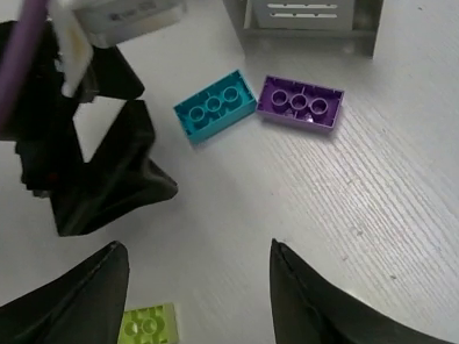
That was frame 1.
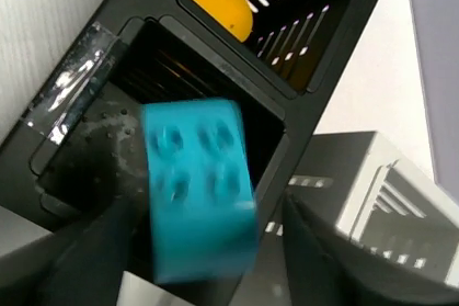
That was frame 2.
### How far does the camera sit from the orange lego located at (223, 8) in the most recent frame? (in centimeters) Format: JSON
{"estimate_cm": 25.7}

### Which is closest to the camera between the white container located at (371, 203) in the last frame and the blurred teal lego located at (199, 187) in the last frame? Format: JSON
{"estimate": "blurred teal lego"}

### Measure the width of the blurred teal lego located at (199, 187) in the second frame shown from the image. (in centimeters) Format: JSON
{"estimate_cm": 3.2}

